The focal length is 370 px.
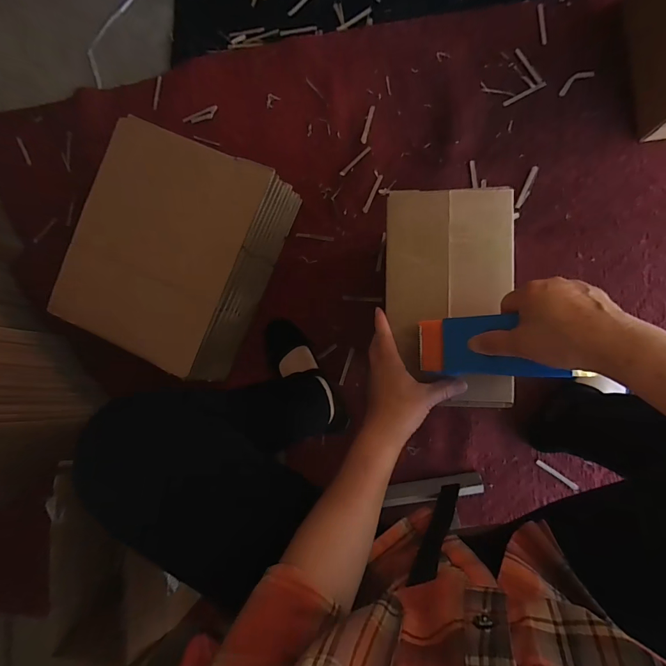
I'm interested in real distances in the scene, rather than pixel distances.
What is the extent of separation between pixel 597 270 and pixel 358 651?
0.682 meters

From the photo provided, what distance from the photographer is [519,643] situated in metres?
0.208

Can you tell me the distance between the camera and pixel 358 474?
35.6 centimetres

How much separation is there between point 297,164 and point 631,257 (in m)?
0.629

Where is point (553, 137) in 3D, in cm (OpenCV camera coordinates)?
(39.4, -35.0, 66.3)

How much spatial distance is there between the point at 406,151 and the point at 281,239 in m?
0.289

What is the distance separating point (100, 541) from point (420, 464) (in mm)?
538

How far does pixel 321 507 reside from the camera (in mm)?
350

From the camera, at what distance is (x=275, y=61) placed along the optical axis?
2.465 ft

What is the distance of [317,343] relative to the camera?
716 millimetres

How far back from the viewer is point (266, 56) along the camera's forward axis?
75.3 centimetres

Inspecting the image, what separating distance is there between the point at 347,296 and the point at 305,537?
475 mm

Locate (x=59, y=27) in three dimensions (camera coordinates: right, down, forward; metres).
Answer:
(-0.646, -0.723, 0.878)

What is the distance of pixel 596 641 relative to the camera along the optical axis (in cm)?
20.7

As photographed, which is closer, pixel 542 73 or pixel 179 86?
pixel 542 73

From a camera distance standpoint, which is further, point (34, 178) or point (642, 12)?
point (34, 178)

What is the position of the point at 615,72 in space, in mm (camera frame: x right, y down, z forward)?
(487, -449, 640)

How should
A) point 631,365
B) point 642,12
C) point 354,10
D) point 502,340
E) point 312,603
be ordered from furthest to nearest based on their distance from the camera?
point 354,10 → point 642,12 → point 502,340 → point 312,603 → point 631,365

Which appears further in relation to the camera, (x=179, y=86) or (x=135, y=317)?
(x=179, y=86)

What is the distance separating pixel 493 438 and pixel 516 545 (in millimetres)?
326

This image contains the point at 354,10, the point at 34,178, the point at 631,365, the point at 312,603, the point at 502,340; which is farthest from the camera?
the point at 34,178

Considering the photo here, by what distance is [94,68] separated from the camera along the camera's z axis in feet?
2.687

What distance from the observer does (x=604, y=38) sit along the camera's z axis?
63.8cm
